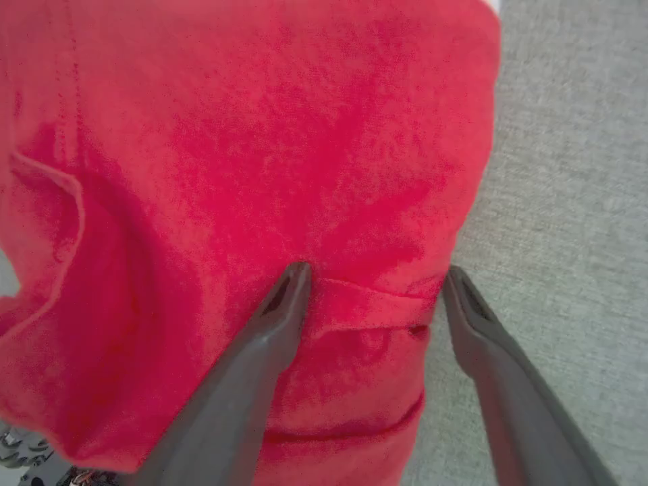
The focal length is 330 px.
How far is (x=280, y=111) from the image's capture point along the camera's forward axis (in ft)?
0.348

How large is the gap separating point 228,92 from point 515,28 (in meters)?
0.092

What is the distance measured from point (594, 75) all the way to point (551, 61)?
0.52 inches

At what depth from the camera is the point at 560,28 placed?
0.091 metres

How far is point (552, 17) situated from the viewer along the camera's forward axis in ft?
0.301

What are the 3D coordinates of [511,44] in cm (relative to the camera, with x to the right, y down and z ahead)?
(5.8, -6.2, 9.6)

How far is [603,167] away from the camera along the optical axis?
90mm

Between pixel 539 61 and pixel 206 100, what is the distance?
0.105 metres

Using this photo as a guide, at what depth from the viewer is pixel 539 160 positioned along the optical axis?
3.76 inches

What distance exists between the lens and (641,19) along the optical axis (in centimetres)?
8.4

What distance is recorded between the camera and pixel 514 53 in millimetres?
97

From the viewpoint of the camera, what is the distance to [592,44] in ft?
0.292

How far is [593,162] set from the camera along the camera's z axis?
91 mm

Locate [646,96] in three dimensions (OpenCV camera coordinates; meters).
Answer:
(0.095, -0.043, 0.085)

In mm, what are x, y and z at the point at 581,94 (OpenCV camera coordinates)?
(78, -45, 91)
